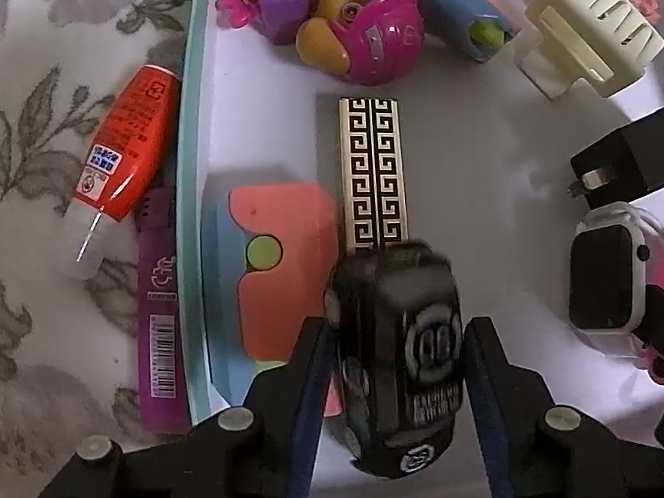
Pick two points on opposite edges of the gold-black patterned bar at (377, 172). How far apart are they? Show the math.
Physical size ≈ 2.0 cm
Opposite edges: (341, 175), (403, 170)
Size in the image = √((403 - 341)² + (175 - 170)²) = 62 px
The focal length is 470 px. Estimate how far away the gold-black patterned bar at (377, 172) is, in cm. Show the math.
Depth = focal length × physical size / size in the image = 470 × 2.0 / 62 = 15.2 cm
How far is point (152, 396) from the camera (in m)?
0.127
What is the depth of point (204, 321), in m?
0.127
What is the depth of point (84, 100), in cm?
15.3
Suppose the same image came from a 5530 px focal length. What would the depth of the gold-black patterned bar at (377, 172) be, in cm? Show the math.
Depth = focal length × physical size / size in the image = 5530 × 2.0 / 62 = 178.4 cm
